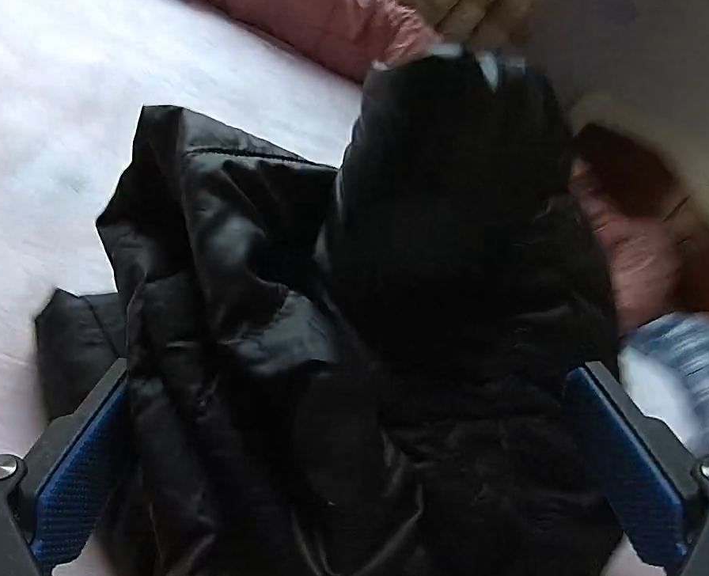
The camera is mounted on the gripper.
Which one is farther, camera-wise: the surface at (6, 441) or the surface at (252, 119)? Use a full sentence.
=> Looking at the surface at (6, 441) and the surface at (252, 119), the one further back is the surface at (252, 119).
Distance of the surface at (252, 119) relative to the surface at (14, 199)? Use a full sentence.
=> The surface at (14, 199) and the surface at (252, 119) sit about 31.2 centimeters from each other.
What's the straight distance from the surface at (5, 254) over to the surface at (703, 292)? Use a full sentence.
=> The estimated distance from the surface at (703, 292) to the surface at (5, 254) is 144.5 centimeters.
